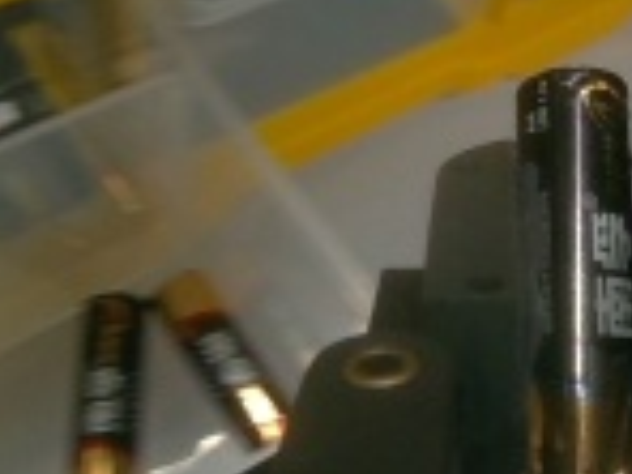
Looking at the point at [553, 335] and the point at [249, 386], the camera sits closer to the point at [553, 335].
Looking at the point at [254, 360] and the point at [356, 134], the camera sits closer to the point at [254, 360].
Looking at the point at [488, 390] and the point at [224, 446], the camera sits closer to the point at [488, 390].
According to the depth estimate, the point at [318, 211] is eleven inches from the camera.
